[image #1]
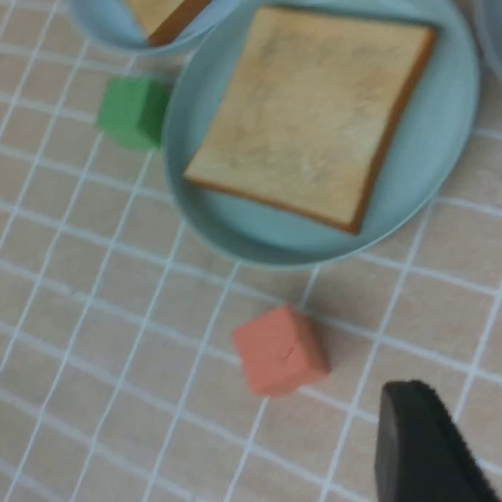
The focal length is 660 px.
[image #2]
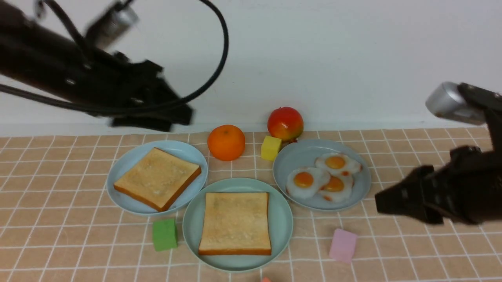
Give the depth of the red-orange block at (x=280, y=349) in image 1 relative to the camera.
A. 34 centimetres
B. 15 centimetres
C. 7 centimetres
A.
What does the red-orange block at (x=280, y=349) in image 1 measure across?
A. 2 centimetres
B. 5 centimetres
B.
